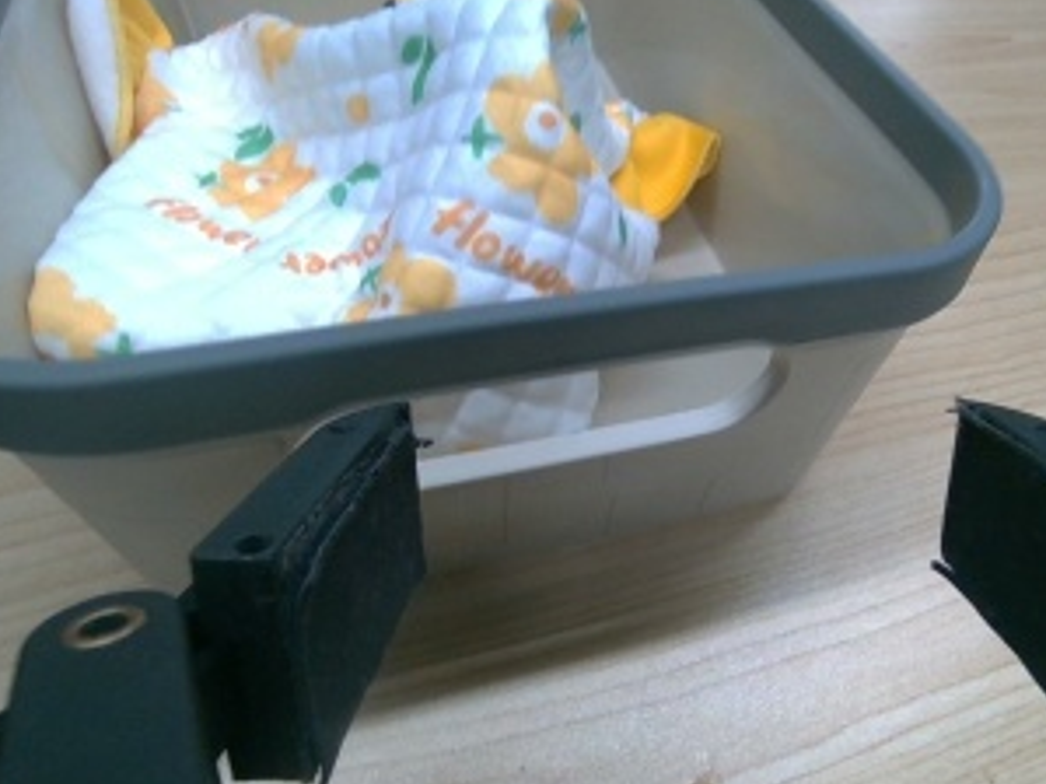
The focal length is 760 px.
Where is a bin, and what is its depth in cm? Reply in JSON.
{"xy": [823, 243], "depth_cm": 20.1}
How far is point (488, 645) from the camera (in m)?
0.170
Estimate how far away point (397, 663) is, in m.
0.165
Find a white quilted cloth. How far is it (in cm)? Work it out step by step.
Location: (362, 180)
Edges: (84, 198), (622, 125)
Apparent size = √((622 - 84)² + (198 - 125)²) = 543 px
Actual size ≈ 13.7 cm
Depth = focal length · actual size / apparent size = 760 · 13.7 / 543 = 19.2 cm
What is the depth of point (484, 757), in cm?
15.5
